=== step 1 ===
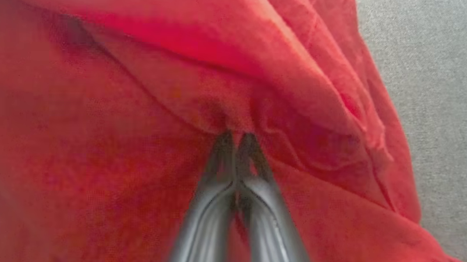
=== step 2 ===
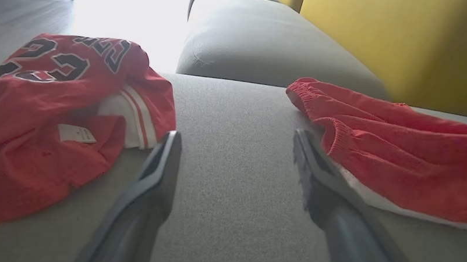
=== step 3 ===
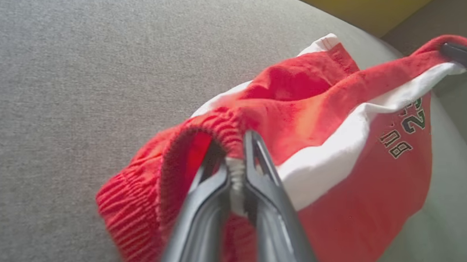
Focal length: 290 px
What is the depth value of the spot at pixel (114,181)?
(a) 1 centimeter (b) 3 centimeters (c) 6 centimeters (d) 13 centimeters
d
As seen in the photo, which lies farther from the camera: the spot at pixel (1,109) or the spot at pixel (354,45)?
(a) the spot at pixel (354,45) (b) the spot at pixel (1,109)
a
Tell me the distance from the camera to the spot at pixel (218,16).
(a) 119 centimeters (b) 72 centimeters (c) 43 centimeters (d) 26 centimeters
d
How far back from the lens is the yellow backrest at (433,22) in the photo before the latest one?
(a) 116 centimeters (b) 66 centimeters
b
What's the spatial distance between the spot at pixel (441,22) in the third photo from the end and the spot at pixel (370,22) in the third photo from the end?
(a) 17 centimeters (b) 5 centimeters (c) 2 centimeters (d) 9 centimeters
b
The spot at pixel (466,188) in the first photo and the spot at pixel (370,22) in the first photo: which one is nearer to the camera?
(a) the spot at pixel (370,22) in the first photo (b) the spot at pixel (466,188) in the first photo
b
